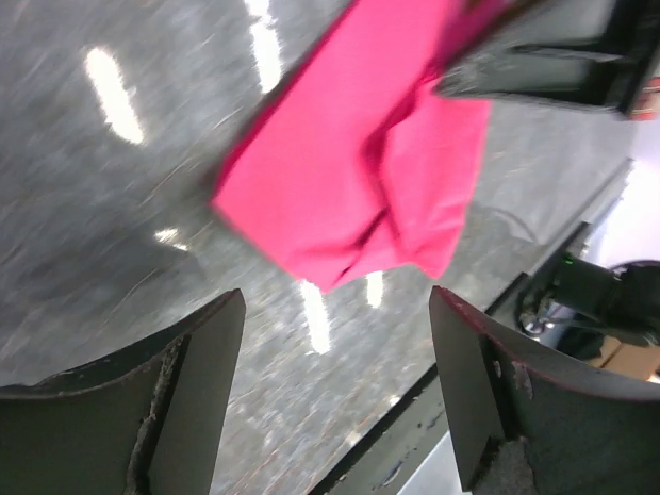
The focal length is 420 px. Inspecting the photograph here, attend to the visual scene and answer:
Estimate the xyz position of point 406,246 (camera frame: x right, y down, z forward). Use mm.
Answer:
(41, -1, 225)

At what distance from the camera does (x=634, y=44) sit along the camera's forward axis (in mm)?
170

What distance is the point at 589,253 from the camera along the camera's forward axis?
2.189ft

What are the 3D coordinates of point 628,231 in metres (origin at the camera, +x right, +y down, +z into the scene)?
(0.536, -0.029, 0.728)

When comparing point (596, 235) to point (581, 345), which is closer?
point (596, 235)

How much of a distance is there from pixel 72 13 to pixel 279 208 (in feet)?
0.278

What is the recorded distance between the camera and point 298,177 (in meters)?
0.163

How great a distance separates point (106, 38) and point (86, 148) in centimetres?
2.9

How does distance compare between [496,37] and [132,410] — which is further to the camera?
[496,37]

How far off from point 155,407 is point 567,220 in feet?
1.783

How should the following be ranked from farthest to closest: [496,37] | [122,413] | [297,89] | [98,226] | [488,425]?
1. [496,37]
2. [297,89]
3. [98,226]
4. [488,425]
5. [122,413]

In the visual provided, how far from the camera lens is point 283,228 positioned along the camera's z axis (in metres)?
0.167

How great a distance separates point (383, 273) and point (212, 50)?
0.154 meters

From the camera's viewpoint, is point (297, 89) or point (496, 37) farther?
point (496, 37)

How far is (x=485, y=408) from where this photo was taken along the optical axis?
3.65 inches

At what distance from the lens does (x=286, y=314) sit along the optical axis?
19.7 centimetres

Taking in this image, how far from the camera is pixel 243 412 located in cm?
20.0

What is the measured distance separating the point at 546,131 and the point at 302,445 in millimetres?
312

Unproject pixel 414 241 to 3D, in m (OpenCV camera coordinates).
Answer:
(0.047, -0.004, 0.229)

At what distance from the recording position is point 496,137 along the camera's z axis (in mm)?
284

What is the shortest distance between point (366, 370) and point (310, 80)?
19.0cm

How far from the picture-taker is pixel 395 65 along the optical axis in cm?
18.0

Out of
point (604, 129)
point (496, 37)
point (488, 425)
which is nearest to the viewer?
point (488, 425)
